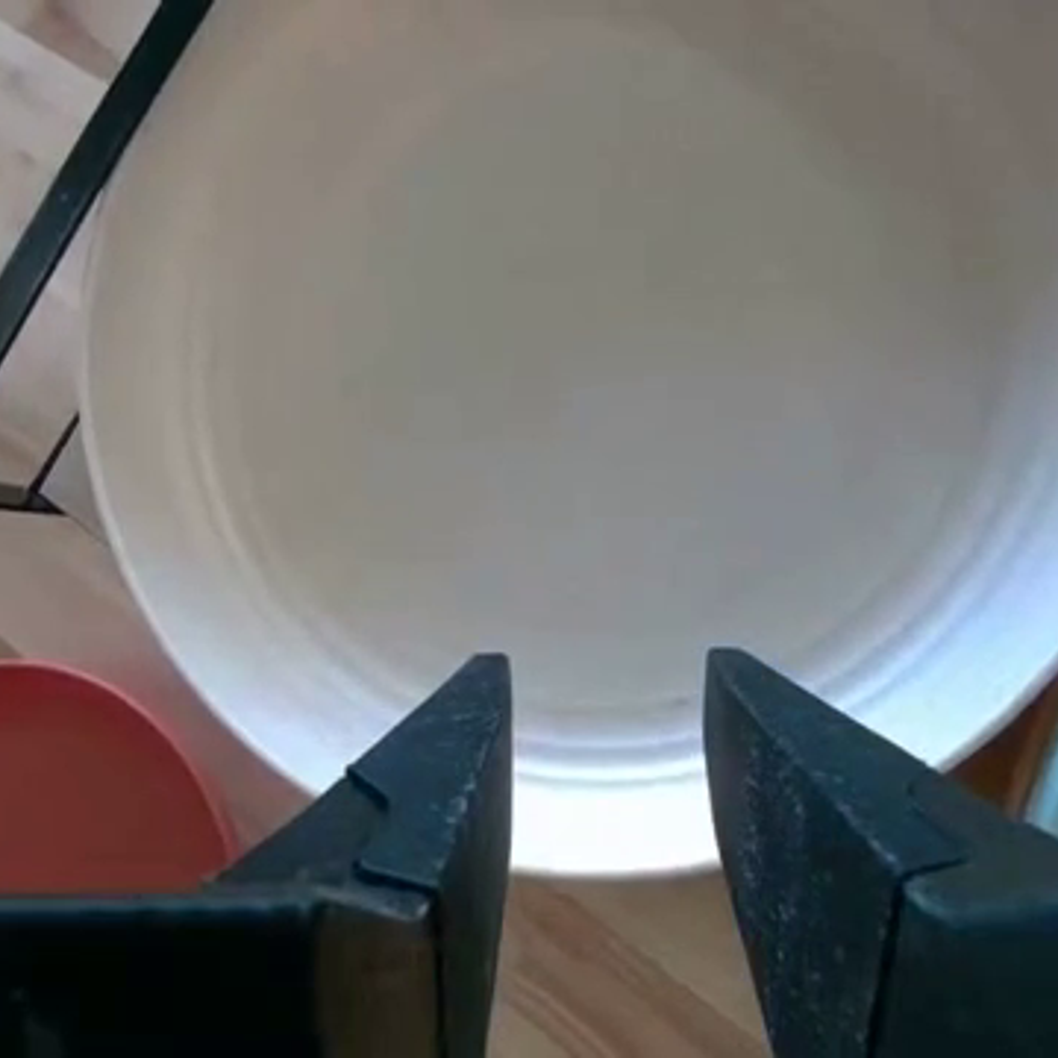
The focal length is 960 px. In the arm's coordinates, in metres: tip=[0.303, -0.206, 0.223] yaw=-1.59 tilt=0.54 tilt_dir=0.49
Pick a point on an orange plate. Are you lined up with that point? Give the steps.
Orange plate: at (22, 789)
Where the gripper would land: (743, 649)
Error right in the image ≈ -0.289 m
Error up in the image ≈ -0.060 m
Image right, in the arm's axes = (cos(yaw), sin(yaw)) = (cos(-1.59), sin(-1.59)) = (-0.019, -1.000)
Image up, in the arm's axes = (-sin(yaw), cos(yaw)) = (1.000, -0.019)
Move = error right × image right + error up × image up = -0.289 × (-0.019, -1.000) + (-0.060) × (1.000, -0.019) = (-0.055, 0.290) m
Target = tip + move = (0.303, -0.206) + (-0.055, 0.290) = (0.248, 0.084) m
Length of the move = √((-0.055)² + 0.290²) = 0.295 m
Lined up (within 0.02 m)? 0.295 ≥ 0.02, so no
